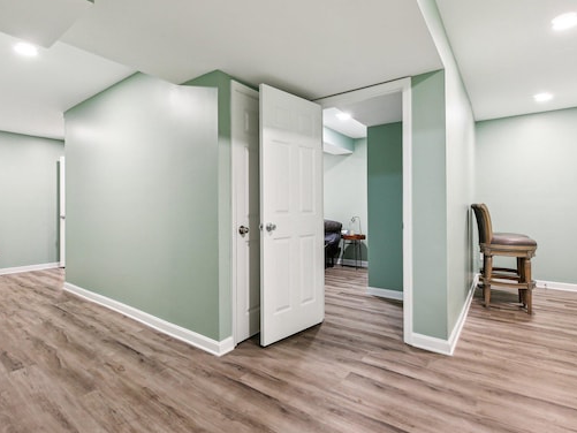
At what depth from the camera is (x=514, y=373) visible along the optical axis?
7.36ft

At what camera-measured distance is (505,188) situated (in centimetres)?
484

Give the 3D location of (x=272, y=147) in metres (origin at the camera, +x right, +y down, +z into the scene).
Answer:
(-0.14, -0.56, 2.56)

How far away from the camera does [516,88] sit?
3.66 meters

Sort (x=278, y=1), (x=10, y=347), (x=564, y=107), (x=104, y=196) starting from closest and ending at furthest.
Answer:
(x=278, y=1), (x=10, y=347), (x=104, y=196), (x=564, y=107)

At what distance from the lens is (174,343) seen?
2.60 metres

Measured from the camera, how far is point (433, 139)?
2.51m

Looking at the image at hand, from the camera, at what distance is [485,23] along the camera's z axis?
2.39m

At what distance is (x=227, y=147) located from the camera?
247 centimetres

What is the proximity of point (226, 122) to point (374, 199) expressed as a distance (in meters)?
2.48

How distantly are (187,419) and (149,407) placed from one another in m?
0.26

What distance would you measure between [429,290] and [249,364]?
1.47m

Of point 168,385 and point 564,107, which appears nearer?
point 168,385

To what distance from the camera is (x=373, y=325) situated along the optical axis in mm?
3095

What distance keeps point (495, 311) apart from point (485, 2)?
295 cm

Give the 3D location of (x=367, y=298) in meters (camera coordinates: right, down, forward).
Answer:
(0.96, 1.01, 4.03)

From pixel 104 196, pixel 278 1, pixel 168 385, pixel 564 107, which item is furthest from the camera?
pixel 564 107

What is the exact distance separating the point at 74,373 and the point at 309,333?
180 centimetres

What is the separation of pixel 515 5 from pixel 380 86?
37.6 inches

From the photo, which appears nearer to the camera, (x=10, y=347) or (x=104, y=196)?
(x=10, y=347)

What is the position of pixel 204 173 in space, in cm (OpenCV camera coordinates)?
(-68, -35, 250)

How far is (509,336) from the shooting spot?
2.88 m

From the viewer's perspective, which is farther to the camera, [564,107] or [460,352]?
[564,107]
